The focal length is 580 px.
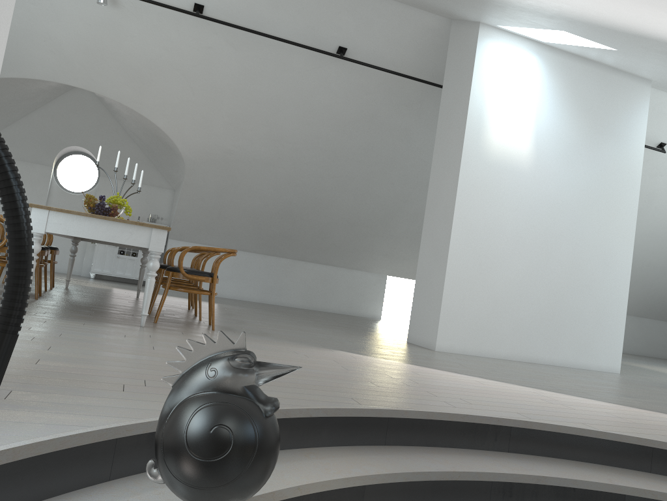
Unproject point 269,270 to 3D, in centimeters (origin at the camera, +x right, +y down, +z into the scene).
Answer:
(-122, 71, 1101)

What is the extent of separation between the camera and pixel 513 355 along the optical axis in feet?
22.2

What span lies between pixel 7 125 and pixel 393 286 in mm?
17829

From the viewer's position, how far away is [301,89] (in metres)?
8.11

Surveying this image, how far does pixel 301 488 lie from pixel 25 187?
10010 millimetres

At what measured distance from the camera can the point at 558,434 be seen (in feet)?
10.1

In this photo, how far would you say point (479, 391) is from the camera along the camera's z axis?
3873mm

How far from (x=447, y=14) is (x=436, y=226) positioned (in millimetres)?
2559

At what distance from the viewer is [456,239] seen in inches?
258

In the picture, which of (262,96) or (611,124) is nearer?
(611,124)

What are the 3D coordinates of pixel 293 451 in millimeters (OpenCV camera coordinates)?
(-171, 930, 2468)

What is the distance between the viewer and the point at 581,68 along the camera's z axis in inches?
285

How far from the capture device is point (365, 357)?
4751 mm

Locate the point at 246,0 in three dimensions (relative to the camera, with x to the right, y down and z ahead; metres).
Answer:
(-1.06, -2.83, 7.04)

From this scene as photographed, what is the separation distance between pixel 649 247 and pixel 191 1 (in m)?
9.92

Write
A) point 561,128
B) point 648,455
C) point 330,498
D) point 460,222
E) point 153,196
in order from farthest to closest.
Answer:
point 153,196, point 561,128, point 460,222, point 648,455, point 330,498

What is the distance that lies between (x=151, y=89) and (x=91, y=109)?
7.91 feet

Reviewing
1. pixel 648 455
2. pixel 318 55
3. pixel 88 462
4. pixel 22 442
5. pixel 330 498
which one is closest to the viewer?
pixel 22 442

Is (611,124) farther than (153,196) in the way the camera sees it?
No

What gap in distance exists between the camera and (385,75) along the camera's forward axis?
804 centimetres

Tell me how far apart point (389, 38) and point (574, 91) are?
2437 millimetres

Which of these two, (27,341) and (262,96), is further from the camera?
(262,96)

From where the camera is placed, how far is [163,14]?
710 cm
